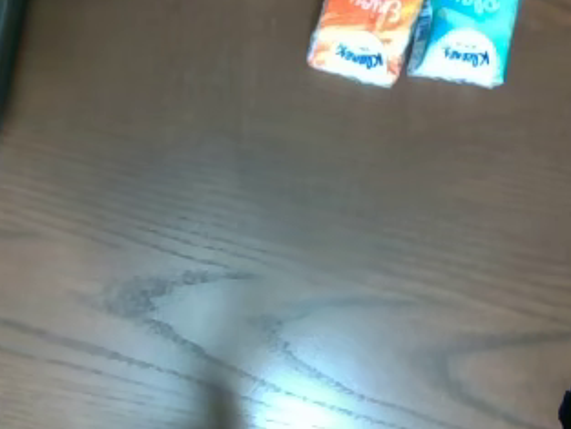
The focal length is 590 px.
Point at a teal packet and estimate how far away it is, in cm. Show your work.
Position in the image: (467, 19)
Opposite edges: (423, 5), (513, 24)
Size in the image = sqrt((513 - 423)**2 + (24 - 5)**2) = 92 px
Actual size ~ 5.0 cm
Depth = focal length * actual size / size in the image = 590 * 5.0 / 92 = 32.1 cm
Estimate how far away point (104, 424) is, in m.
0.41
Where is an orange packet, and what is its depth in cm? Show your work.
Position in the image: (373, 0)
Opposite edges: (325, 0), (411, 26)
Size in the image = sqrt((411 - 325)**2 + (26 - 0)**2) = 90 px
Actual size ~ 5.0 cm
Depth = focal length * actual size / size in the image = 590 * 5.0 / 90 = 32.8 cm
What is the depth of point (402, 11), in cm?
33.1
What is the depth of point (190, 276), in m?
0.39
